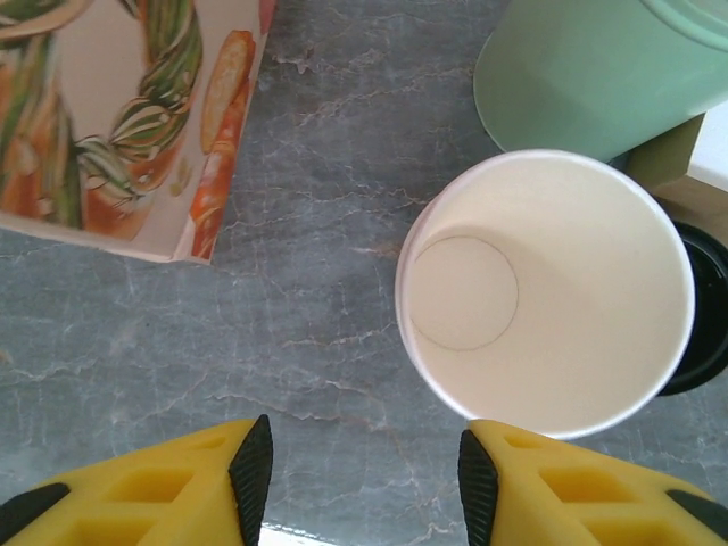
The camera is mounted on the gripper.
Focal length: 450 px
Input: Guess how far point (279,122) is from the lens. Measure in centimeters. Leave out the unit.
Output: 26.6
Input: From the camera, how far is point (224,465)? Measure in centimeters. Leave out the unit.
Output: 7.0
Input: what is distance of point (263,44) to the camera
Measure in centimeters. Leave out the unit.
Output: 26.0
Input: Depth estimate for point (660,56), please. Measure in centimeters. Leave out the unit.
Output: 14.9
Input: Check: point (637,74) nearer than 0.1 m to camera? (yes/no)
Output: no
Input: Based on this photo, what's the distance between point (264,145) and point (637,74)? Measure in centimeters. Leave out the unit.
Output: 18.8
